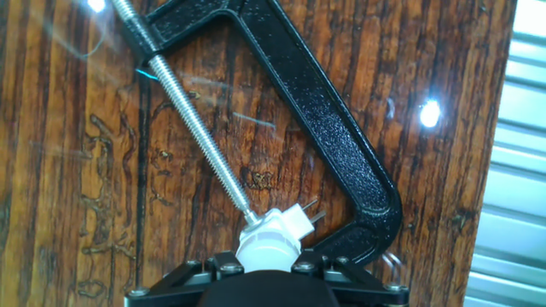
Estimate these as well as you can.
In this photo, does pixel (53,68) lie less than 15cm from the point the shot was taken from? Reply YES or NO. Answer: NO
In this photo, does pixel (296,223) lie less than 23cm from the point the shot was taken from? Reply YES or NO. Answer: NO
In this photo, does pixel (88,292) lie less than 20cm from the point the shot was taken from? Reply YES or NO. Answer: NO
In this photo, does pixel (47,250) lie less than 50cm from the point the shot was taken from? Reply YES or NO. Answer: YES
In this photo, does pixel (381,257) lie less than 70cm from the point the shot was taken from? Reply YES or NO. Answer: YES
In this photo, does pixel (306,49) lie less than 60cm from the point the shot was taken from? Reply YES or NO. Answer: YES
